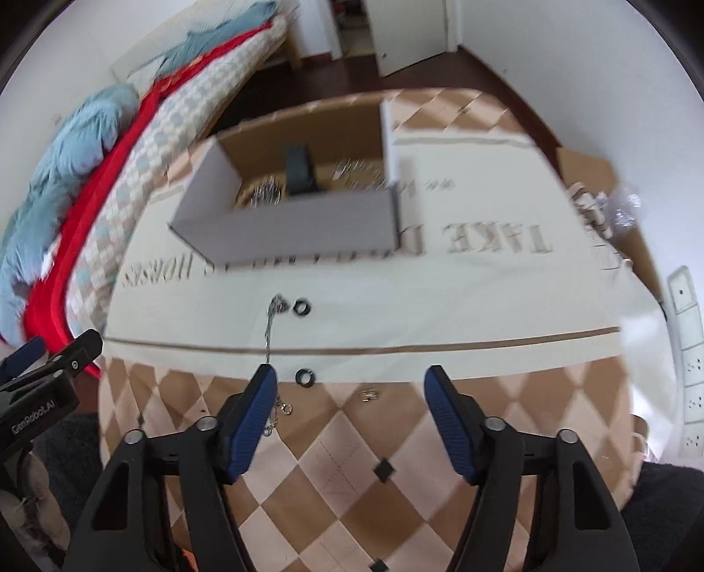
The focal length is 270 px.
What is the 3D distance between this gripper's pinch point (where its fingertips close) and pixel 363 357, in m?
0.06

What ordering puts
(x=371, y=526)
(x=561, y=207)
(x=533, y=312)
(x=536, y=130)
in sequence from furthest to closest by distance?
(x=536, y=130) → (x=561, y=207) → (x=533, y=312) → (x=371, y=526)

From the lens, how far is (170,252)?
0.878 feet

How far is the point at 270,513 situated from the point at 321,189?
11.33 inches

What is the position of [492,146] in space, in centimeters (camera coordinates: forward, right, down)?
(24.0, 16.0, -17.2)

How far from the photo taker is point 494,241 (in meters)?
0.20

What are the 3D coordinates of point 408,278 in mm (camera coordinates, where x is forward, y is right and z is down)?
(200, 43, -16)

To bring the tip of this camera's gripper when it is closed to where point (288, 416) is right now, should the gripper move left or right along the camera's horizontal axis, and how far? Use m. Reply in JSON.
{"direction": "left", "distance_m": 0.045}

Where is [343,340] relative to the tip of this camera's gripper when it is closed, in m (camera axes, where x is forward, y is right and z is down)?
(0.062, -0.006, -0.007)

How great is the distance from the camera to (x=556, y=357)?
0.507ft

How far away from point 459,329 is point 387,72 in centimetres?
165.0

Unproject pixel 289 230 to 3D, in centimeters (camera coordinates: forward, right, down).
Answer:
(19.0, -4.4, -5.0)

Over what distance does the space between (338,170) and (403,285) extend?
146 millimetres

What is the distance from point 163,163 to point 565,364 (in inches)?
27.63

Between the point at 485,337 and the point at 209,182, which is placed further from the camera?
the point at 209,182

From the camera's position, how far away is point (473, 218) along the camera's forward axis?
0.21 m

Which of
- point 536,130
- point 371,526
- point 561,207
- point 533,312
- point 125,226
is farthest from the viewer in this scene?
point 536,130

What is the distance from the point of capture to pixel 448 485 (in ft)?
0.46

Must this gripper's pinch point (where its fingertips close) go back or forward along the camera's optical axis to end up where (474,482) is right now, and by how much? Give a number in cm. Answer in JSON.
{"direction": "back", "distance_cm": 7.0}

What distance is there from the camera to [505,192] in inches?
8.44

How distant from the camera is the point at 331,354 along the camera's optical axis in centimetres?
18.9

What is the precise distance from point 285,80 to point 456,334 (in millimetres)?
2030

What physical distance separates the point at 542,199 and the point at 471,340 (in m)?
0.17

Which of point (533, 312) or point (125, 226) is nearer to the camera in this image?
point (533, 312)

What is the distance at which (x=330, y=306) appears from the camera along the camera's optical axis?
8.00 inches

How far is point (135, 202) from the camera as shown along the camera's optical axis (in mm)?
370
